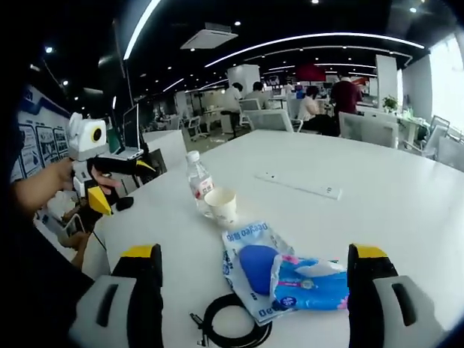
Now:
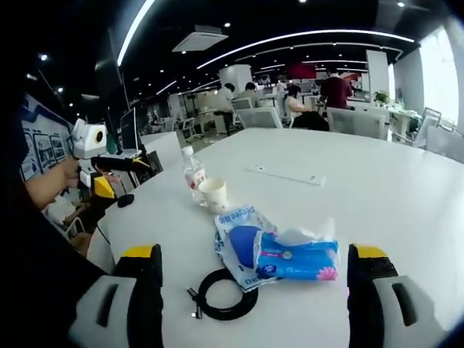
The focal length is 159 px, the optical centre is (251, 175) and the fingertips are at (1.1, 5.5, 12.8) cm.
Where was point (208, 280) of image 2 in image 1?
[215, 306]
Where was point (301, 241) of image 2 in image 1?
[324, 272]
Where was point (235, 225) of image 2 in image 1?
[245, 244]
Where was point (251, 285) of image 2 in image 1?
[266, 317]
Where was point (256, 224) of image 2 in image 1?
[269, 243]
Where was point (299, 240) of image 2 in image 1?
[323, 271]
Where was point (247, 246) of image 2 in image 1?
[260, 271]
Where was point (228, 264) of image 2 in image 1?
[239, 291]
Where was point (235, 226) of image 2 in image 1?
[245, 245]
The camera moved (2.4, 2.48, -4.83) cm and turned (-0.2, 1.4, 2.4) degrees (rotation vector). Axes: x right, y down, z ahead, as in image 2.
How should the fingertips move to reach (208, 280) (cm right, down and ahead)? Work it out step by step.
Match in image 1: (215, 306)
Lens distortion: too large to triangulate
Depth ~ 24.0 cm
Right of the camera ~ -7.9 cm
Down from the camera ~ 19.4 cm
Offset = (right, down, depth) - fingertips = (-7.9, 19.4, 24.0) - (1.1, 5.5, 12.8) = (-9.0, 13.9, 11.2) cm
Between the fingers? no
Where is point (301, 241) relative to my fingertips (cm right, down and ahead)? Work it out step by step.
Match in image 1: (324, 272)
Lens distortion: too large to triangulate
Depth ~ 20.9 cm
Right of the camera ~ 7.3 cm
Down from the camera ~ 9.6 cm
Offset = (right, down, depth) - fingertips = (7.3, 9.6, 20.9) - (1.1, 5.5, 12.8) = (6.2, 4.1, 8.1) cm
Between the fingers? no
